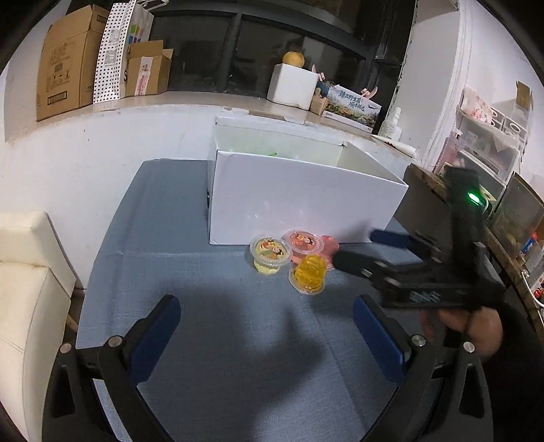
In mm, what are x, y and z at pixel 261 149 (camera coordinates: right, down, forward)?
(-12, -165, 379)

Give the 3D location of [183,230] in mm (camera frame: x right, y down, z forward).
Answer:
(-111, -6, 257)

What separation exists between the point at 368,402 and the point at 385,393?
0.081 ft

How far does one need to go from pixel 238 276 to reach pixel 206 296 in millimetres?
44

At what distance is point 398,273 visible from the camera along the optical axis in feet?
0.443

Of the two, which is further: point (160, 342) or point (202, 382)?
point (202, 382)

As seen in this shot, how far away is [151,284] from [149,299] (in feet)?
0.062

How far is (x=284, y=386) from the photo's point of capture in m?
0.143

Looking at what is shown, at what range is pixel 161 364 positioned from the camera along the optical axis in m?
0.132

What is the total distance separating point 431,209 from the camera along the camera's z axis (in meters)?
0.641

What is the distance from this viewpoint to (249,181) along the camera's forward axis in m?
0.203

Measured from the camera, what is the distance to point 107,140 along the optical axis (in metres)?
0.332

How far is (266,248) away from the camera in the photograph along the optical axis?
225 mm

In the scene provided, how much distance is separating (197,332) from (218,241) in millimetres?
115

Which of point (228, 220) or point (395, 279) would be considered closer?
point (395, 279)

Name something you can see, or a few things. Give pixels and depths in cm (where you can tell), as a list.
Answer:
- white open box (299, 201): 23.6 cm
- pink overturned cup (329, 245): 25.8 cm
- pink upright cup (303, 242): 24.7 cm
- white foam box (292, 85): 66.9 cm
- cluttered shelf (490, 143)
- amber overturned cup (308, 274): 22.6 cm

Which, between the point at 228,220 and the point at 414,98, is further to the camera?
the point at 414,98

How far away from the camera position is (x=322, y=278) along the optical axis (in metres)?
0.231
